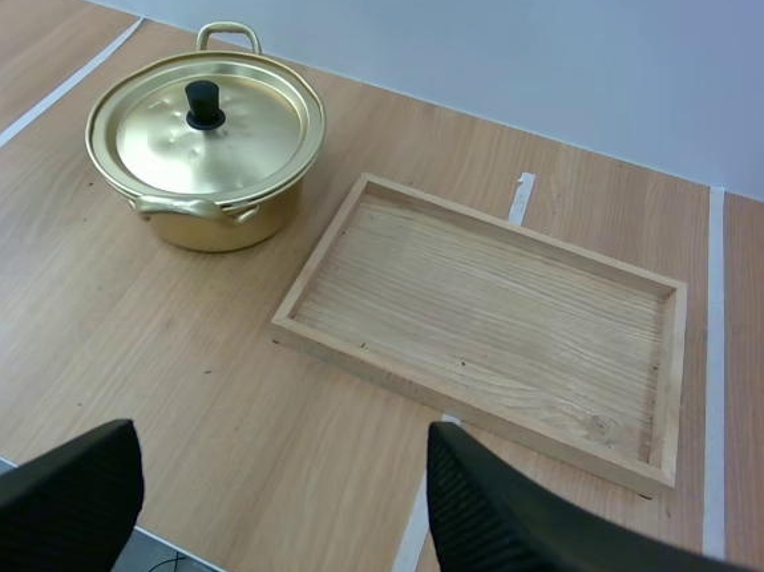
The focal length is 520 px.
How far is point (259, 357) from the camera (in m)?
0.35
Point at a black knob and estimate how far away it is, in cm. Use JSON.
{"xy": [203, 117], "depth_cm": 35.7}
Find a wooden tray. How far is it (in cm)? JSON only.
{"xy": [544, 340], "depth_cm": 36.0}
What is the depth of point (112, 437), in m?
0.10
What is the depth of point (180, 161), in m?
0.35
